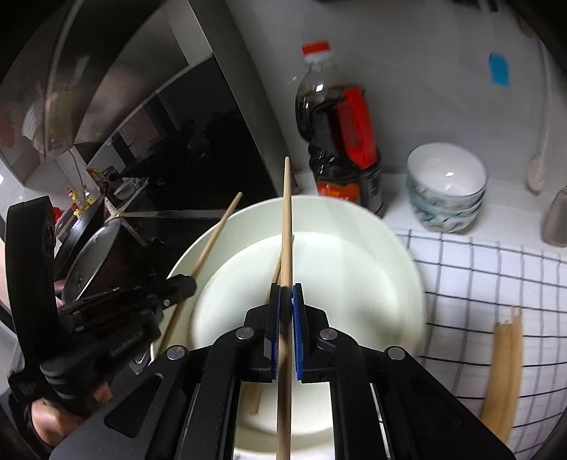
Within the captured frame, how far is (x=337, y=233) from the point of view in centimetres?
27.3

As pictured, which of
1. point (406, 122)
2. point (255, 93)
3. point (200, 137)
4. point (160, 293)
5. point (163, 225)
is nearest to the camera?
point (160, 293)

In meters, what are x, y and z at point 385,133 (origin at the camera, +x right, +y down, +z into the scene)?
(0.154, -0.164, 0.278)

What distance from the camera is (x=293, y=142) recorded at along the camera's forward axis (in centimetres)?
35.9

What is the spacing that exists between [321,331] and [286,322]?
1.28 inches

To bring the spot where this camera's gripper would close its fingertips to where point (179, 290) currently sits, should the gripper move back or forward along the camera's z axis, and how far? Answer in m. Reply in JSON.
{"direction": "forward", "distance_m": 0.030}

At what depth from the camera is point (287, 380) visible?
0.302 feet

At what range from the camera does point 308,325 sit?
0.09 m

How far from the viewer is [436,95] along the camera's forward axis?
191 mm

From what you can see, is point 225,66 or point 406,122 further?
point 406,122

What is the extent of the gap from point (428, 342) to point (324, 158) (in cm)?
24.5

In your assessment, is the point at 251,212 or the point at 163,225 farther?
the point at 163,225

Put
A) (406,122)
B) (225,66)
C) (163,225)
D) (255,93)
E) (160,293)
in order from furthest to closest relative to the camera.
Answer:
(163,225), (255,93), (406,122), (225,66), (160,293)

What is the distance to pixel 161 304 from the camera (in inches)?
5.33

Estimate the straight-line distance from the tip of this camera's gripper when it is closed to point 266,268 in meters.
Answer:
0.16

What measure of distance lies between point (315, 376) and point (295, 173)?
1.252 feet

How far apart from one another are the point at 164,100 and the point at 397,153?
0.40 meters

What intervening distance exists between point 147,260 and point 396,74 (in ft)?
1.60

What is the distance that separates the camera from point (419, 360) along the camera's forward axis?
0.557 ft

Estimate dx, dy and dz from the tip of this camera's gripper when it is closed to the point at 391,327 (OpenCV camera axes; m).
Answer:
(0.105, 0.049, 0.057)

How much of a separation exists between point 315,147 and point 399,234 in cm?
16.0

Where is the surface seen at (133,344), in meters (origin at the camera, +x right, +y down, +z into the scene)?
(-0.080, 0.055, 0.085)

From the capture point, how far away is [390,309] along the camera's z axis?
0.20 meters

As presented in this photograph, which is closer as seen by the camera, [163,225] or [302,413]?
[302,413]

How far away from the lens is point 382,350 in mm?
176

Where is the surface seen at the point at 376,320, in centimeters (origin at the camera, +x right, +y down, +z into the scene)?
(9.3, 8.0, 19.9)

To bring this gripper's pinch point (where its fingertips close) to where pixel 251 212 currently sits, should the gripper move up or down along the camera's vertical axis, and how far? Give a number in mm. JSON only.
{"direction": "up", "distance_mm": 76}
